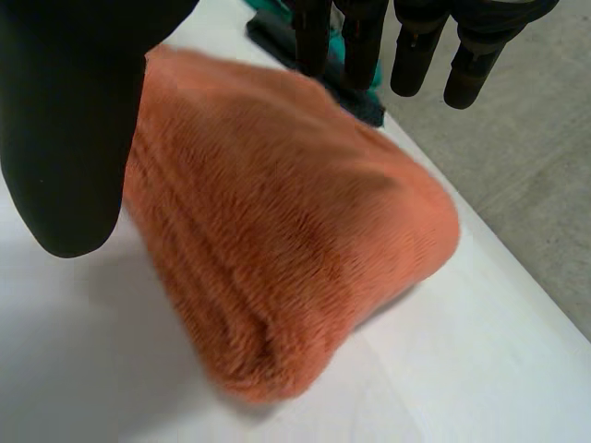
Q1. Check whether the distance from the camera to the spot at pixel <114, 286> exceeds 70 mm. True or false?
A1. true

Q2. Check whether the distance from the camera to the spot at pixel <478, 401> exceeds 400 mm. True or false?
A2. false

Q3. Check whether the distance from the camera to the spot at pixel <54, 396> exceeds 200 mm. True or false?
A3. false

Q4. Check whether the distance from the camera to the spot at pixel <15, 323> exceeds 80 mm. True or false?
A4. true

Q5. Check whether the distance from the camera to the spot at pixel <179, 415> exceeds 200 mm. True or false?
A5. false

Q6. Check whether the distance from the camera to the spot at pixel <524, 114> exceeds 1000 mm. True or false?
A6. false

